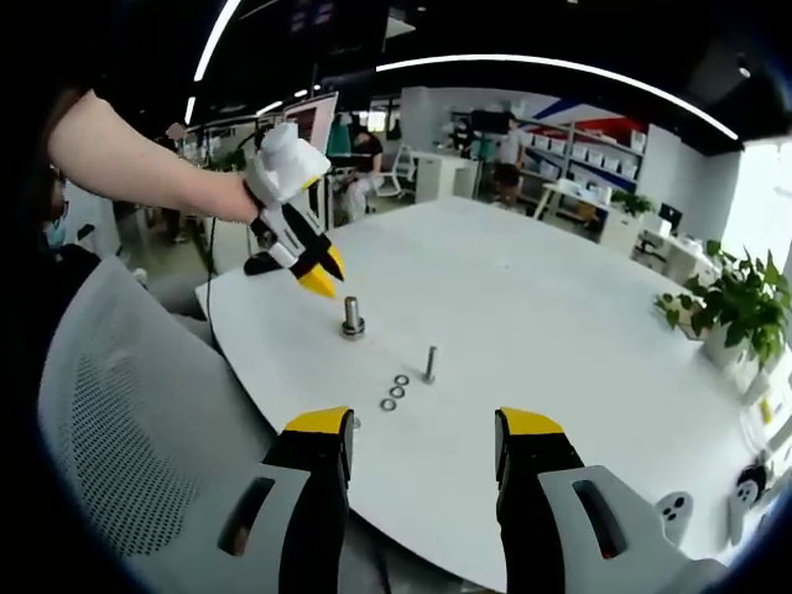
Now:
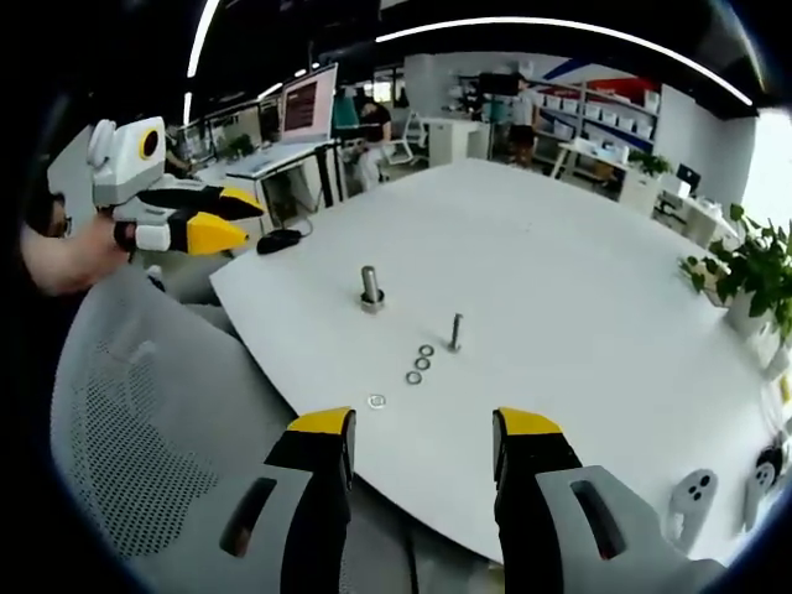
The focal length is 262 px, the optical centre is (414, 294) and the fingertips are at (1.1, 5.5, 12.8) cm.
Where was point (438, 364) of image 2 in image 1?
[413, 393]
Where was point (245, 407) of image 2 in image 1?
[227, 421]
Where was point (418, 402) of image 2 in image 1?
[394, 429]
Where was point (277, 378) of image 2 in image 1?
[258, 395]
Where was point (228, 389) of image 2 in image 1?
[211, 401]
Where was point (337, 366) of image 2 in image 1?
[316, 390]
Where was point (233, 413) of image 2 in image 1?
[214, 425]
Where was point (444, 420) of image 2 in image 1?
[418, 445]
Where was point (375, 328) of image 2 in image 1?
[354, 356]
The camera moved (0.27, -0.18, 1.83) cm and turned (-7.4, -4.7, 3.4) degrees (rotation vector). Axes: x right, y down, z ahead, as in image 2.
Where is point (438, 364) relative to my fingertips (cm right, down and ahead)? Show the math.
In image 1: (413, 393)
Lens distortion: small
Without the rotation = (413, 393) rotated by (7.4, 4.7, -3.4) degrees = (439, 355)
Parallax in y = 355 - 364 = -9 px, too small to triangulate
Depth: about 30.5 cm
Right of the camera: about 2.8 cm
Down from the camera: about 8.3 cm
Offset = (right, down, depth) - fingertips = (2.8, 8.3, 30.5) - (1.1, 5.5, 12.8) = (1.7, 2.8, 17.7) cm
Would closing now pinch that exact spot? no
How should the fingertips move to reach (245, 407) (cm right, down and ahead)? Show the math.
In image 1: (227, 421)
Lens distortion: too large to triangulate
Depth: about 24.5 cm
Right of the camera: about -20.4 cm
Down from the camera: about 13.6 cm
Offset = (right, down, depth) - fingertips = (-20.4, 13.6, 24.5) - (1.1, 5.5, 12.8) = (-21.5, 8.1, 11.7) cm
Would closing now pinch that exact spot? no
